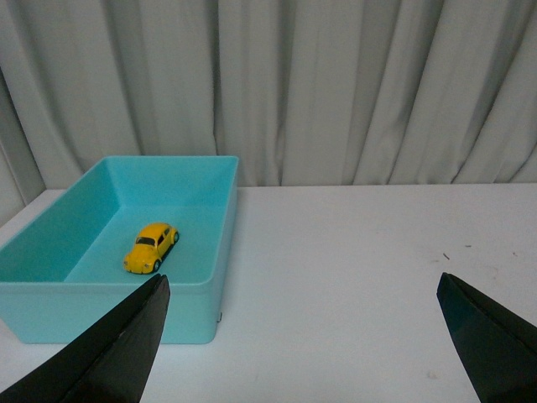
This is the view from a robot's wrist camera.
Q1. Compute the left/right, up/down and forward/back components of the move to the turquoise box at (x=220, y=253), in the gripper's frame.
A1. left: 6.0 centimetres, then down: 15.6 centimetres, then forward: 21.2 centimetres

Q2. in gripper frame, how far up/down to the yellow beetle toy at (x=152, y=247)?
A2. down: 20.3 centimetres

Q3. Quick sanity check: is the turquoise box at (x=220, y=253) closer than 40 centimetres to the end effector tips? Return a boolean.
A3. true

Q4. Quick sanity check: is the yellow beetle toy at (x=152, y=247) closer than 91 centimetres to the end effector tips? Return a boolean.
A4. true

